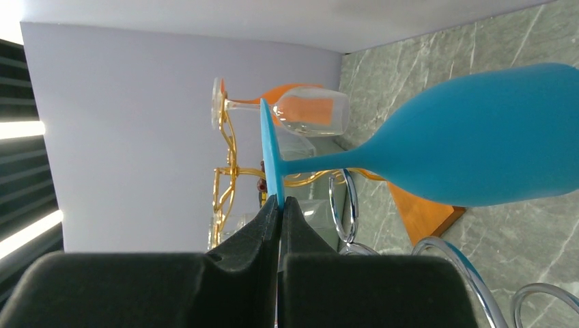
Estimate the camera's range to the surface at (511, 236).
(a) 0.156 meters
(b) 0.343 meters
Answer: b
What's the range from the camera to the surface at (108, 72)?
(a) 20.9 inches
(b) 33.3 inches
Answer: b
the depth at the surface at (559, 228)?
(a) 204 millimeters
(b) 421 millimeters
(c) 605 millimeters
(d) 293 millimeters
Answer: d
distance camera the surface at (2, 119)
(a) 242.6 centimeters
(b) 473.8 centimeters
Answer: a
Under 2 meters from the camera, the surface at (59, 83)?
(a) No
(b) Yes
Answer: b
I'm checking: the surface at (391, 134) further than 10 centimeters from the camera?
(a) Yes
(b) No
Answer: a
